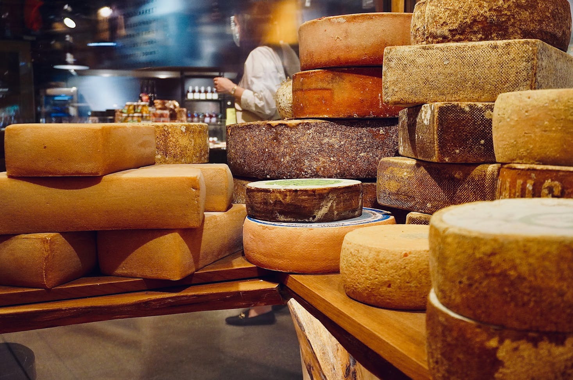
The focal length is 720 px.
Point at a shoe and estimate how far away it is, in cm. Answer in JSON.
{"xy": [251, 319], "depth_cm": 346.6}
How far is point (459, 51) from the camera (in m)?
1.949
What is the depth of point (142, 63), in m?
4.531
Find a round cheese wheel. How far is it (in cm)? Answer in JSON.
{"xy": [302, 242], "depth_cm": 202.8}
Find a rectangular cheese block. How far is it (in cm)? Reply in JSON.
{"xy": [78, 148], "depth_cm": 199.3}
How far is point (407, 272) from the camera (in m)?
1.733
